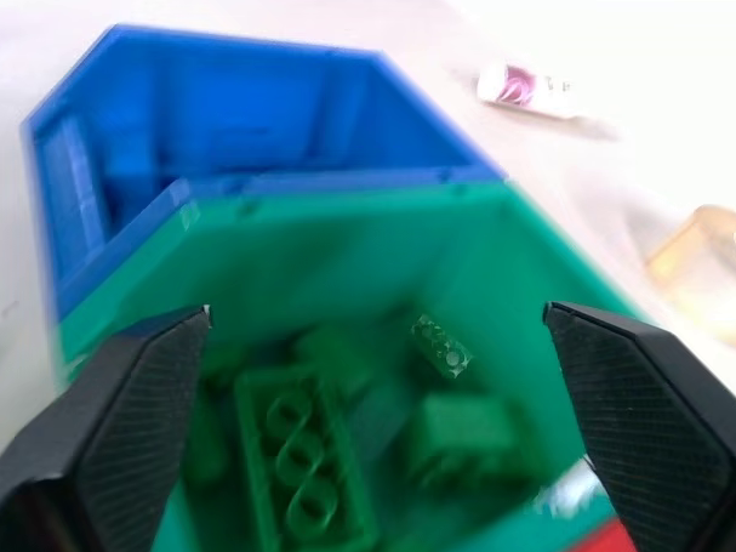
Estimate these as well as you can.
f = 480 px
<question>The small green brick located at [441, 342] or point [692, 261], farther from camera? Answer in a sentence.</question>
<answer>Between the small green brick located at [441, 342] and point [692, 261], the greater distance from the camera belongs to point [692, 261].</answer>
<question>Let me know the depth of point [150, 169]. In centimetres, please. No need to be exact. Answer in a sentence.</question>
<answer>Point [150, 169] appears at a camera distance of 21 cm.</answer>
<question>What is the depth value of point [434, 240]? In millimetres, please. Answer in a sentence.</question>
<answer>Point [434, 240] sits 200 mm from the camera.</answer>
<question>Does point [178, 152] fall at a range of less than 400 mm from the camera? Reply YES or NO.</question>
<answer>YES.</answer>
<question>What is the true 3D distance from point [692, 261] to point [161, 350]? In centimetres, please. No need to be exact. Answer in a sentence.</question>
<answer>Between point [692, 261] and point [161, 350], the distance is 37 cm.</answer>
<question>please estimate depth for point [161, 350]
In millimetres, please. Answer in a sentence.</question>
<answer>Along the camera's viewing axis, point [161, 350] is 74 mm out.</answer>
